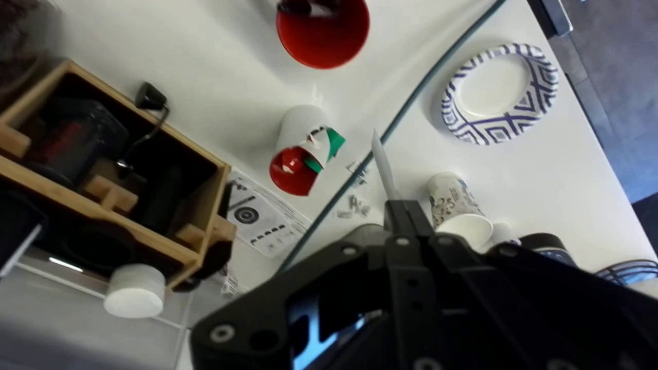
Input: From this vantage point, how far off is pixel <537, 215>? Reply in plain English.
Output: Pixel <537, 215> is at a depth of 0.717 metres.
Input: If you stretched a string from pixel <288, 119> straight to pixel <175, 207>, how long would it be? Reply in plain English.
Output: Measured point to point, pixel <288, 119> and pixel <175, 207> are 0.201 metres apart.
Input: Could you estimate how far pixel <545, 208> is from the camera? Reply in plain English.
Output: Measured from the camera, pixel <545, 208> is 0.705 metres away.
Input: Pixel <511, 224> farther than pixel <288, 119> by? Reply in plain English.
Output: With pixel <288, 119> set to zero depth, pixel <511, 224> sits at 0.209 metres.
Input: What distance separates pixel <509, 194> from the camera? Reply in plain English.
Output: From the lens, pixel <509, 194> is about 0.677 metres away.
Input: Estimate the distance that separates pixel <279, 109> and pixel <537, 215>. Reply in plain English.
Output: Measured in 3D, the distance from pixel <279, 109> to pixel <537, 215> is 0.524 metres.
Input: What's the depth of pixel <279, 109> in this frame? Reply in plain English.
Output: The picture puts pixel <279, 109> at a depth of 0.544 metres.
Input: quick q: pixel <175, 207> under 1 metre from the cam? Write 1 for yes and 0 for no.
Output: 1
